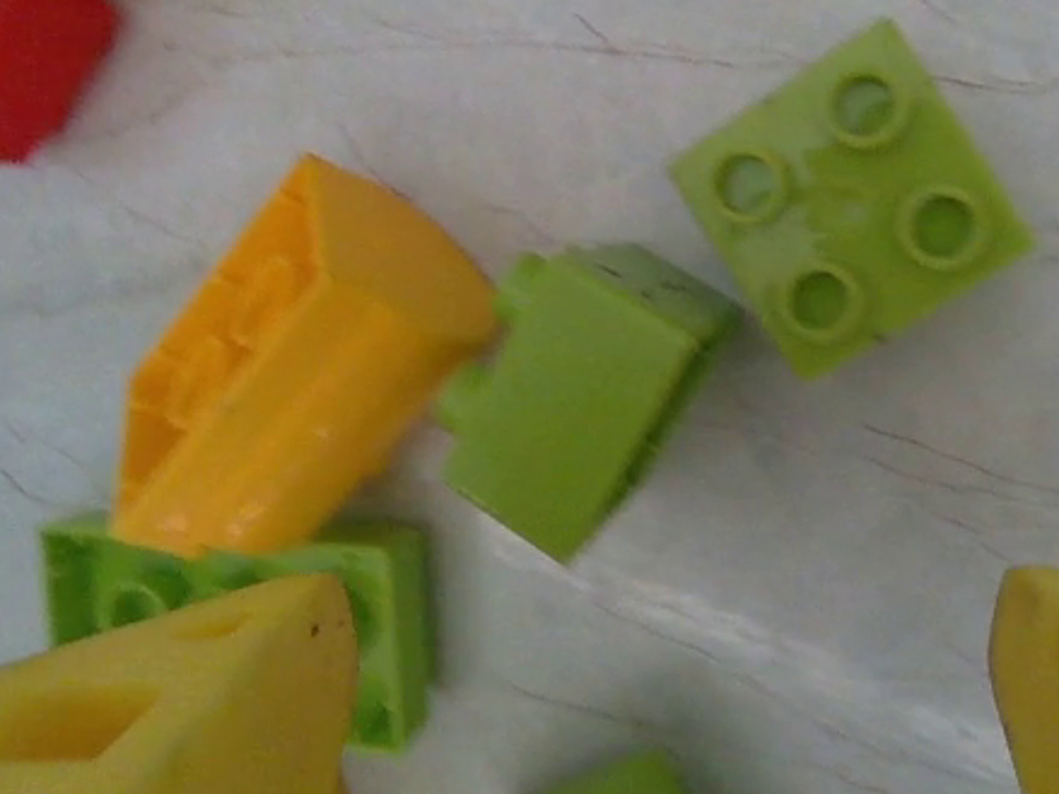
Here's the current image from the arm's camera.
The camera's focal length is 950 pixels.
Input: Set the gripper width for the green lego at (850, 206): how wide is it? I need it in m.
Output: 0.031 m.
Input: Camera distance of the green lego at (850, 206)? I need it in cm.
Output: 11.0 cm.
